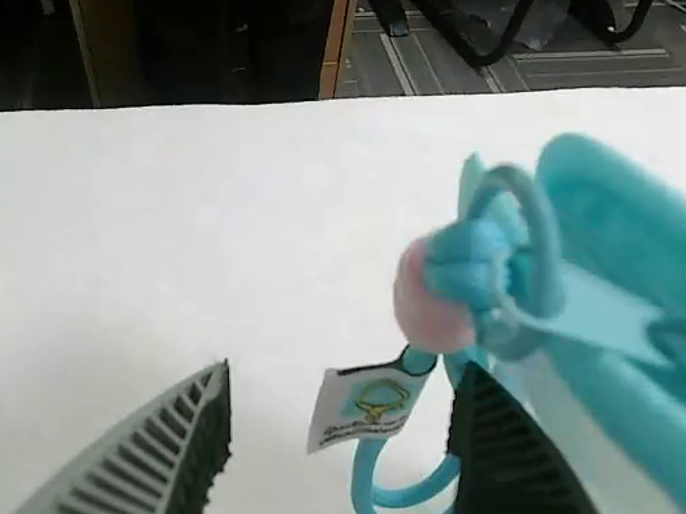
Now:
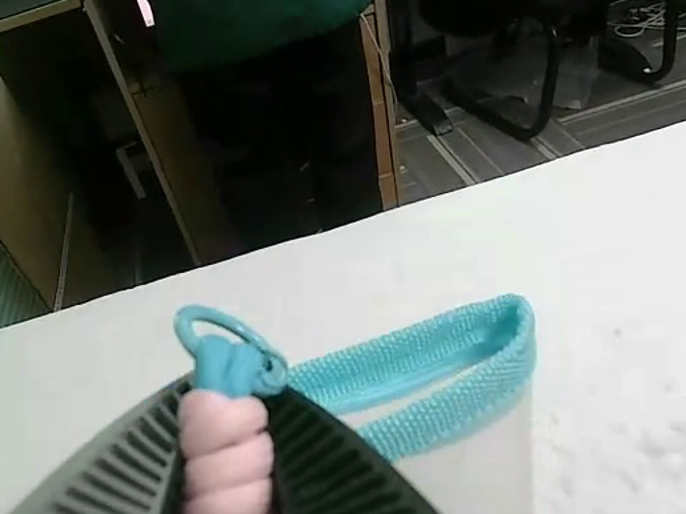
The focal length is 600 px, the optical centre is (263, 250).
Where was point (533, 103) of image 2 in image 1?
[496, 29]
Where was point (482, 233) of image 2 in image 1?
[453, 166]
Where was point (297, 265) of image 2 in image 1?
[208, 147]
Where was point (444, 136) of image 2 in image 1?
[397, 39]
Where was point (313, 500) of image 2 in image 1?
on the gripper
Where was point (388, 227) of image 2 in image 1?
[337, 126]
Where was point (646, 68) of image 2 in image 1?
[611, 27]
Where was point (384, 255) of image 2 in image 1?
[324, 162]
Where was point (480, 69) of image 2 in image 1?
out of view
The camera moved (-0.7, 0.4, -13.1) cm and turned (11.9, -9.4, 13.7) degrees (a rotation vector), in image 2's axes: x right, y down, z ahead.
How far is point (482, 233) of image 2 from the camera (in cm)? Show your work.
Same point in image 1: (453, 166)
Lens distortion: small
With the camera's turn undone = (453, 166) rotated by (-11.9, 9.4, -13.7) degrees = (551, 232)
Disparity in x = 551 - 482 = 69 px
Pixels from centre = 551 - 263 = 288 px
Depth = (focal length * move right - pixels from centre * move ahead) / disparity = (600 * (-0.7) - 288 * (-13.1)) / 69 = (-420 - (-3772.8)) / 69 = 3352.8 / 69 = 48.6 cm
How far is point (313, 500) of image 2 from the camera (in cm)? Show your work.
Same point in image 1: it moves with the camera, so can't triangulate
Depth by eye ≈ 9.0 cm
